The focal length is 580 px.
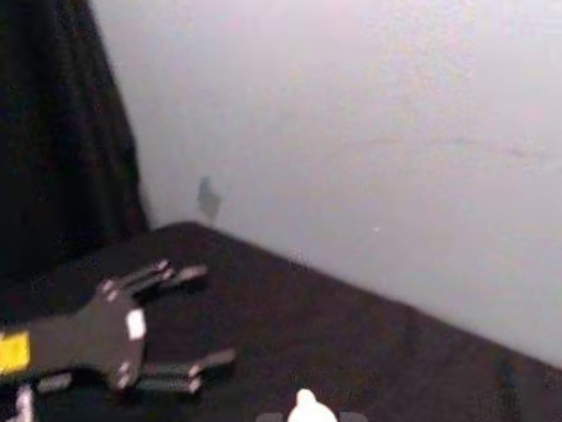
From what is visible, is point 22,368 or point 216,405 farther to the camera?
point 216,405

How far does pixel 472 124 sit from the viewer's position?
0.451 meters

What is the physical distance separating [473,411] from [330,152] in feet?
0.939

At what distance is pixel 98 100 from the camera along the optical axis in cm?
91.9

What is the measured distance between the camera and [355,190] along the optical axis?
58.2 centimetres

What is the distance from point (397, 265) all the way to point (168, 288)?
25.6 cm

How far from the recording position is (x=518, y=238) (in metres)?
0.453

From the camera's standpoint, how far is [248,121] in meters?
0.685

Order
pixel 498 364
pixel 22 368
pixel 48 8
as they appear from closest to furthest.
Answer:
pixel 22 368 < pixel 498 364 < pixel 48 8

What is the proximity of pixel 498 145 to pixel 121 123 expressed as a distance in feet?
2.190

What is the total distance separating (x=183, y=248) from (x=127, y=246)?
10.0cm

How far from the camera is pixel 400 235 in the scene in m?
0.554

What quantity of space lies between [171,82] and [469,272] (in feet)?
1.591

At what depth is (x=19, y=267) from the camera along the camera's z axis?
3.054ft

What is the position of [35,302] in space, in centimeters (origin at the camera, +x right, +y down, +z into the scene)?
(-31.2, 11.7, 72.6)

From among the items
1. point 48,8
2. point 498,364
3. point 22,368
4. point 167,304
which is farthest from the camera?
point 48,8

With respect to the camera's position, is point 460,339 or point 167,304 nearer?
point 460,339

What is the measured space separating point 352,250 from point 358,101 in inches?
6.52

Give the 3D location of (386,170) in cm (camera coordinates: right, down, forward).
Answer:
(9.8, -3.8, 54.0)

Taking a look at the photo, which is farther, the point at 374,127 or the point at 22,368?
the point at 374,127

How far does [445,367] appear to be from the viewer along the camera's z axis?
1.552ft

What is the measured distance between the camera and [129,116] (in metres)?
0.942

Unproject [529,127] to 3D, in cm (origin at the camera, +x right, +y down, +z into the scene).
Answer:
(17.9, -6.0, 41.5)
